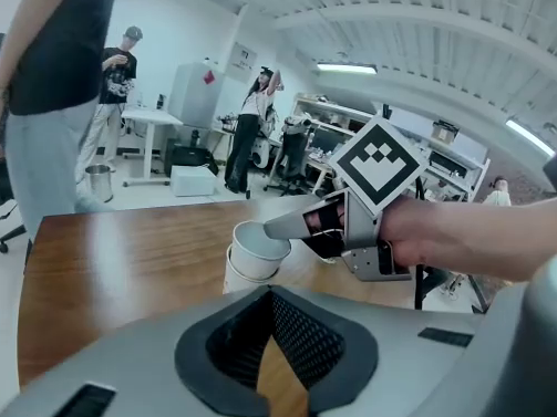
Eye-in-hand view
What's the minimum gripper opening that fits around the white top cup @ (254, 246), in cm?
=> 6.0
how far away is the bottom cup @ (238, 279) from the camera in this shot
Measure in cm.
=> 19.6
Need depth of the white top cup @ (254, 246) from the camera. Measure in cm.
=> 22.1
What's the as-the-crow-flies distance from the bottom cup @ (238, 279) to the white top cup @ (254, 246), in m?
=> 0.048
